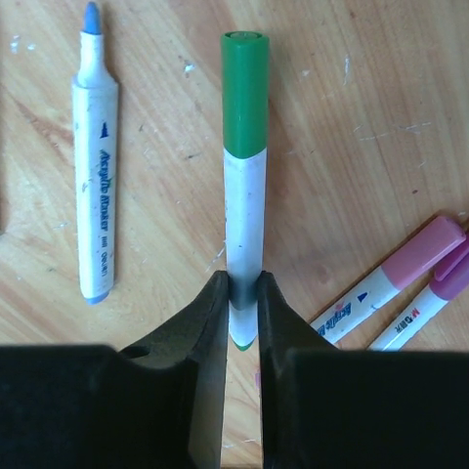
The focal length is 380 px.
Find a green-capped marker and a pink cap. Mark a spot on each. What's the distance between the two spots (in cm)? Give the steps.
Green-capped marker: at (245, 225), depth ≈ 12.1 cm
Pink cap: at (422, 252), depth ≈ 13.7 cm
Offset across the image ≈ 6.4 cm
Depth offset = 13.7 − 12.1 = 1.6 cm
Straight-line distance = √(offset across the image² + depth offset²) = √(6.4² + 1.6²) = 6.6 cm
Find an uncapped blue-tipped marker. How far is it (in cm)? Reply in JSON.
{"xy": [94, 166], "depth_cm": 12.1}
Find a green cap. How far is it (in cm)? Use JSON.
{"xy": [245, 93], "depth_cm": 9.6}
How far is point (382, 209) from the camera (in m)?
0.137
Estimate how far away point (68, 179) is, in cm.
13.6
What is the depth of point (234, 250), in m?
0.130
